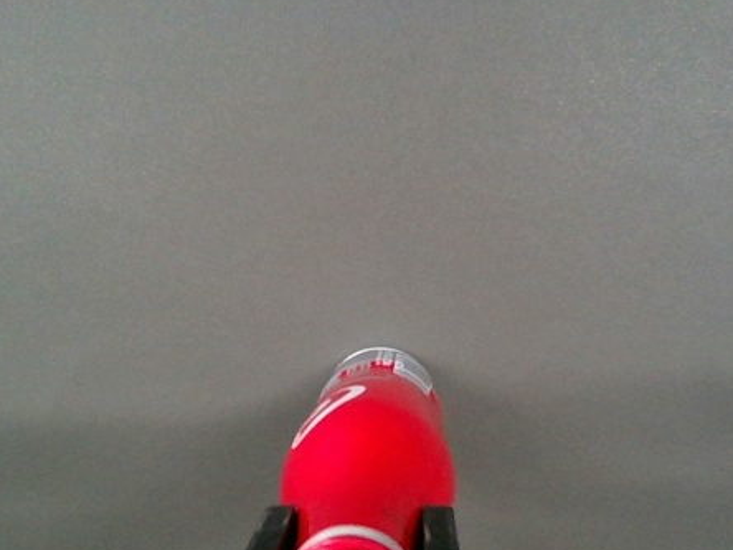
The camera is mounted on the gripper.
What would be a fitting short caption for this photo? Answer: Red bottle on a grey surface
How far into the scene is the point at 385,139, counting from the camera? Answer: Around 11.2 inches.
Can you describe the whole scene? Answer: A shiny red bottle-shaped container with white markings is at the bottom of the view, between two dark gripper fingers. Behind it is a plain grey surface, with soft shadows on either side of the container.
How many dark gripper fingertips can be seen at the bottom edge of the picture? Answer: Two
